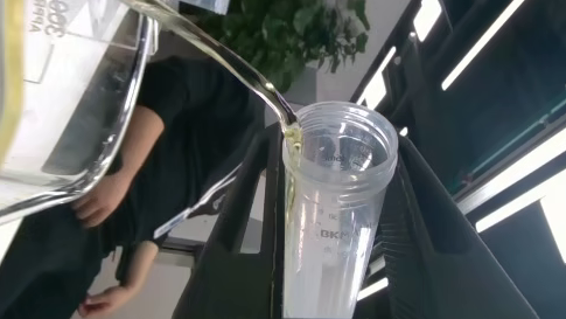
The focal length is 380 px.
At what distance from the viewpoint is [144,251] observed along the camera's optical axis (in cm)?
114.3

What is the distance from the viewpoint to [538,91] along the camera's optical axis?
125.05 inches

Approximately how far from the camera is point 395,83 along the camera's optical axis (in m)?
5.356

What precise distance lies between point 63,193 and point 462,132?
4171 millimetres

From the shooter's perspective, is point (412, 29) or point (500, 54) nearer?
point (500, 54)

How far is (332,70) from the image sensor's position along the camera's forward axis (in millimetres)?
3342

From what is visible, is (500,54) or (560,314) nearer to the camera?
(560,314)

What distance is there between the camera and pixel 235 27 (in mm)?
2836

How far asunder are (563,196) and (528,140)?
0.526 m

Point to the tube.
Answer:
(332, 222)

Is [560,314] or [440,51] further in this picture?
[440,51]

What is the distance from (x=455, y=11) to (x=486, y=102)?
1.342 meters

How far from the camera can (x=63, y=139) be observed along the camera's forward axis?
341 mm

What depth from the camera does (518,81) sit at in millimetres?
3390

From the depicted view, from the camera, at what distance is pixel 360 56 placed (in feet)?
12.110

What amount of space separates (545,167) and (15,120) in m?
3.356

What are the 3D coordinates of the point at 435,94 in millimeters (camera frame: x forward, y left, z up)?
(4456, -1843, 786)

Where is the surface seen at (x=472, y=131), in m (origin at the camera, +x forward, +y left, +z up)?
(3.815, -1.959, 0.290)
